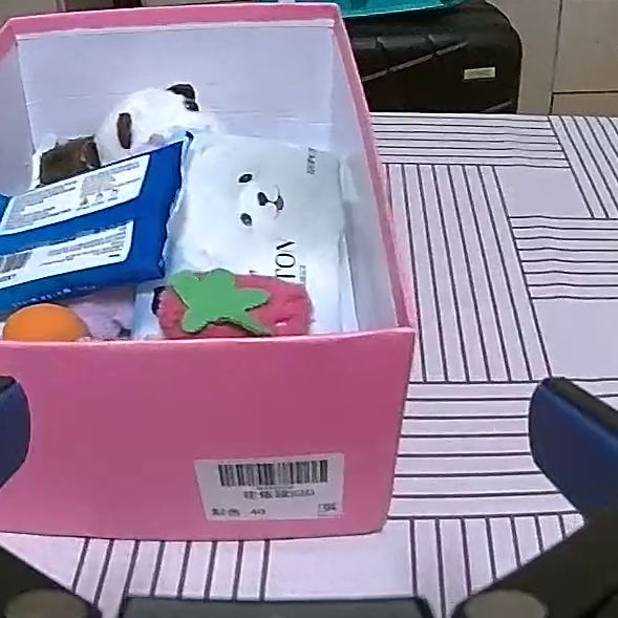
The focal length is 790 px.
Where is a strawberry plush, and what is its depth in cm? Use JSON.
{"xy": [235, 305], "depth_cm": 30.2}
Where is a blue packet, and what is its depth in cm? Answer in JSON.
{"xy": [78, 232], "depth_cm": 37.5}
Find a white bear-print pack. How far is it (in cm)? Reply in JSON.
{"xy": [272, 211], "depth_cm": 39.0}
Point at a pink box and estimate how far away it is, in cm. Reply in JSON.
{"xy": [114, 405], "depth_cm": 23.6}
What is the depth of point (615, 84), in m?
1.336
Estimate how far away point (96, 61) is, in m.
0.477
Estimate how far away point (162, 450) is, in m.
0.249
